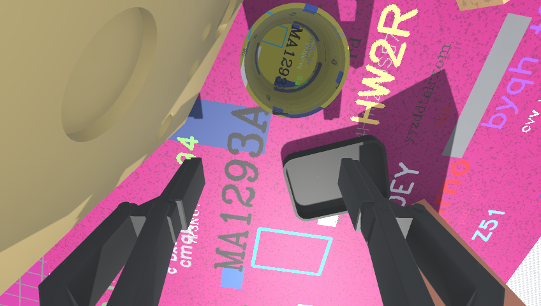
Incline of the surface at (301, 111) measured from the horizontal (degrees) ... 87 deg
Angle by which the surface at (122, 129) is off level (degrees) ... 90 deg
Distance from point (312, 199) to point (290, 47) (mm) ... 111 millimeters
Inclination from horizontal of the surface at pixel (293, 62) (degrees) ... 0 deg
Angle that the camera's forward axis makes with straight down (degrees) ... 23 deg
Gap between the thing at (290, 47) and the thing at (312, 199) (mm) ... 45 millimeters
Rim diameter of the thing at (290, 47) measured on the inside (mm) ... 40 millimeters
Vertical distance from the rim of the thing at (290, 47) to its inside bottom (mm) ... 56 millimeters
